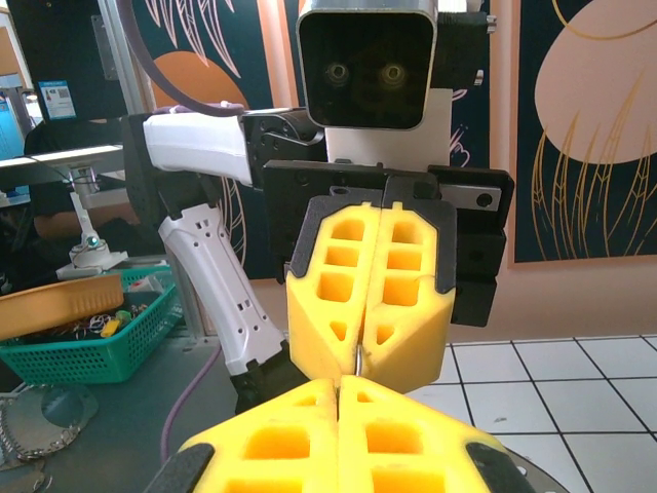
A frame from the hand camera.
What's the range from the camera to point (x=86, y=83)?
78.1 cm
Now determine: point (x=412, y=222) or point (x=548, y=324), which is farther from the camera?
Point (x=548, y=324)
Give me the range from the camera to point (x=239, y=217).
76.3 cm
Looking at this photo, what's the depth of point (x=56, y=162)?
80.2 cm
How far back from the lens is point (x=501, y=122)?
64.9 cm
